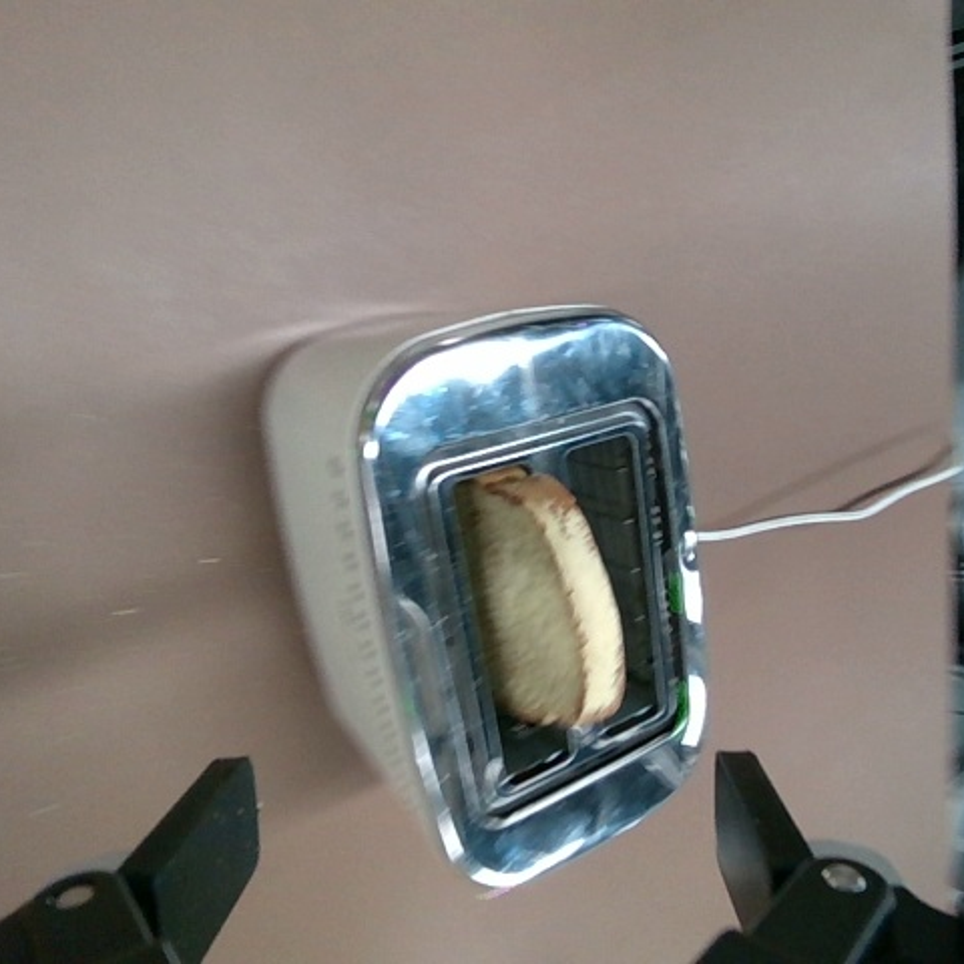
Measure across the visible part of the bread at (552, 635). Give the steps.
Physical size ≈ 10.5 cm
Edges: (512, 466), (575, 730)
Size in the image = √((575 − 512)² + (730 − 466)²) = 271 px
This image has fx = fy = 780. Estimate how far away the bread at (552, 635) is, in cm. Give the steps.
Depth = focal length × physical size ÷ size in the image = 780 × 10.5 ÷ 271 = 30.2 cm
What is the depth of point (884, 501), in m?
0.713
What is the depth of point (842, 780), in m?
0.755
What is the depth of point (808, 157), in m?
0.609
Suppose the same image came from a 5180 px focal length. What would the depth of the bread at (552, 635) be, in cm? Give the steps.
Depth = focal length × physical size ÷ size in the image = 5180 × 10.5 ÷ 271 = 200.7 cm
